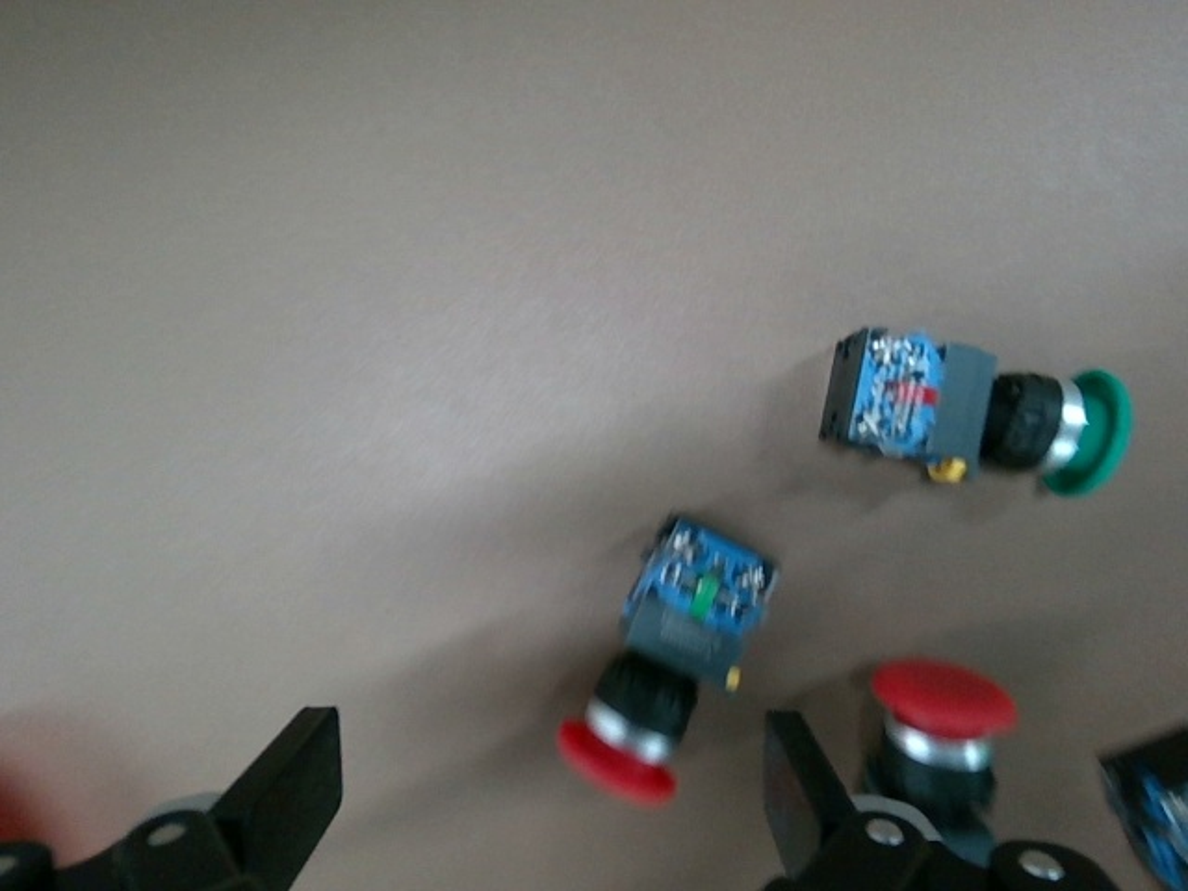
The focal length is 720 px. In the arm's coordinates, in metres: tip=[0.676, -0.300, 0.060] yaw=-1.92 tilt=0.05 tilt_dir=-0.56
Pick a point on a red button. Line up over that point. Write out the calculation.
Red button: at (942, 700)
Spot straight below the gripper: (566, 638)
Offset right in the image ≈ 0.112 m
Offset up in the image ≈ -0.015 m
Image right, in the arm's axes = (cos(yaw), sin(yaw)) = (cos(-1.92), sin(-1.92)) = (-0.342, -0.940)
Image up, in the arm's axes = (-sin(yaw), cos(yaw)) = (0.940, -0.342)
Move = offset right * image right + offset up * image up = 0.112 * (-0.342, -0.940) + (-0.015) * (0.940, -0.342) = (-0.052, -0.100) m
Goal = tip + move = (0.676, -0.300) + (-0.052, -0.100) = (0.624, -0.400) m
Length of the move = sqrt((-0.052)^2 + (-0.100)^2) = 0.113 m
Lined up before the move (within 0.02 m)? 0.113 >= 0.02, so no
